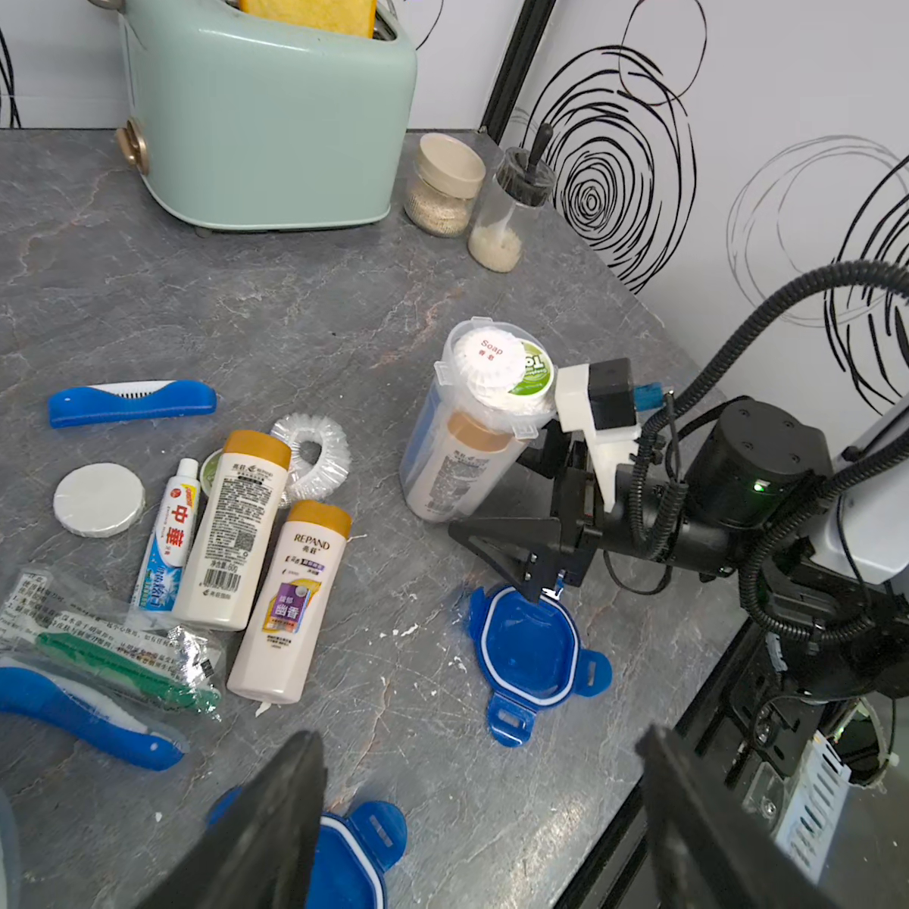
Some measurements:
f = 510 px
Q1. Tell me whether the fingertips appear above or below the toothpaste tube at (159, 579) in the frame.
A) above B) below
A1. B)

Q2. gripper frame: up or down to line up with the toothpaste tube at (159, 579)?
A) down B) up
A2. A)

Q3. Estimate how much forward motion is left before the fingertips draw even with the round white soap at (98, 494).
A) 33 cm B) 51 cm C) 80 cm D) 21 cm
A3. D)

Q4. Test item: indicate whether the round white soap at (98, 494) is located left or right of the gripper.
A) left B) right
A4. A)

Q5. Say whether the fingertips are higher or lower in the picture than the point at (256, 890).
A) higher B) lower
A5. A)

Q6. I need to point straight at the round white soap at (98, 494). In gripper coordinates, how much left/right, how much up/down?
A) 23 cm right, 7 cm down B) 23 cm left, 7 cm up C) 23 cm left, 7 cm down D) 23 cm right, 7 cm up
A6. C)

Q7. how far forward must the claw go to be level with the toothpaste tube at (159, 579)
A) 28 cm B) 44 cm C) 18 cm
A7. C)

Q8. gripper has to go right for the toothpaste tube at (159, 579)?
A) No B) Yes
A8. A)

